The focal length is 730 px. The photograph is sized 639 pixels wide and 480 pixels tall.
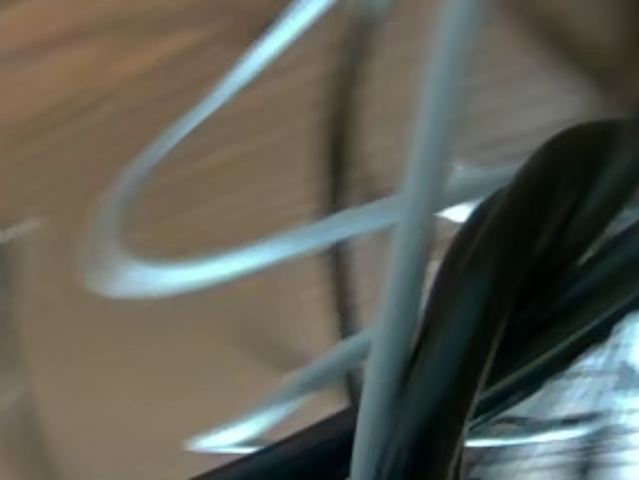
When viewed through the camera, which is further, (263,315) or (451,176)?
(263,315)

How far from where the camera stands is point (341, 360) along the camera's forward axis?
0.201 m

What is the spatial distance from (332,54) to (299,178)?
33 mm

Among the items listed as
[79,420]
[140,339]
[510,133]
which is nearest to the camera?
[510,133]

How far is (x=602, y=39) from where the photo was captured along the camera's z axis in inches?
5.42

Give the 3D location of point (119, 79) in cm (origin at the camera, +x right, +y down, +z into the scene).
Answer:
(-5.4, -4.4, 20.6)

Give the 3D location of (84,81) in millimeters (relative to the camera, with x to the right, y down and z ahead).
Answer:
(-66, -45, 214)

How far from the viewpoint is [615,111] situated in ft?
0.463

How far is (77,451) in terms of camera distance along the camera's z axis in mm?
289

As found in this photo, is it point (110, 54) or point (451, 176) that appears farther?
point (110, 54)

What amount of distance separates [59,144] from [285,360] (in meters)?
0.096

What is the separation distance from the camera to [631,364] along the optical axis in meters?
0.157

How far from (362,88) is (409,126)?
0.046 ft

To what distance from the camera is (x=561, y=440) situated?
0.567ft

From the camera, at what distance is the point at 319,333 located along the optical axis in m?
0.201

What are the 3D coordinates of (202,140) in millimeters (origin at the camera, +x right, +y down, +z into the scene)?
(-31, -26, 199)

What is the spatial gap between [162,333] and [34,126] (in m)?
0.075

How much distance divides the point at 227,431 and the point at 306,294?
0.066 meters

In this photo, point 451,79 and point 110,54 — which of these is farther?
point 110,54

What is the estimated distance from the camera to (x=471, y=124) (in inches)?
6.20

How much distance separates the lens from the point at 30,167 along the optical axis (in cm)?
24.0

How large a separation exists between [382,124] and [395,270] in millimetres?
37

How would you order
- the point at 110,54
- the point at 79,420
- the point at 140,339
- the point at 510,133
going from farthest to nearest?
the point at 79,420, the point at 140,339, the point at 110,54, the point at 510,133
